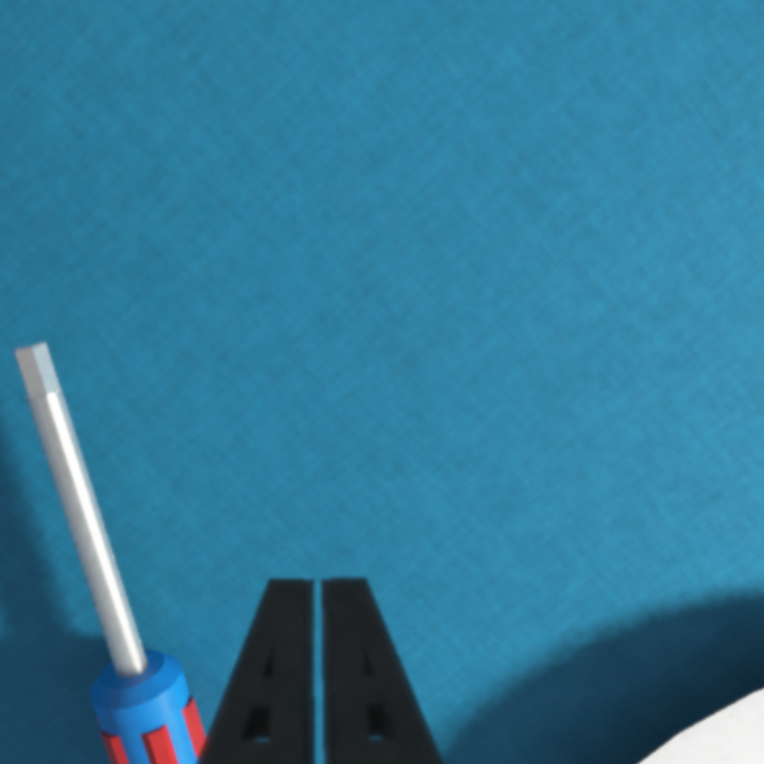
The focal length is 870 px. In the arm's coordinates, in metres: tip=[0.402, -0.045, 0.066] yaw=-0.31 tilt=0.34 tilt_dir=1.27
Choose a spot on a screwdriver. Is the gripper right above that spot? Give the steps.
Screwdriver: pixel (136, 679)
Where the gripper would land: (316, 399)
Gap right in the picture ≈ -0.040 m
Gap up in the picture ≈ -0.059 m
Picture right, in the arm's axes = (cos(yaw), sin(yaw)) = (cos(-0.31), sin(-0.31)) = (0.952, -0.305)
Picture up, in the arm's axes = (-sin(yaw), cos(yaw)) = (0.305, 0.952)
Move = gap right × picture right + gap up × picture up = -0.040 × (0.952, -0.305) + (-0.059) × (0.305, 0.952) = (-0.056, -0.044) m
New position = tip + move = (0.402, -0.045) + (-0.056, -0.044) = (0.346, -0.089) m
Distance to move = √((-0.056)² + (-0.044)²) = 0.071 m
Lined up (within 0.02 m)? 0.071 ≥ 0.02, so no
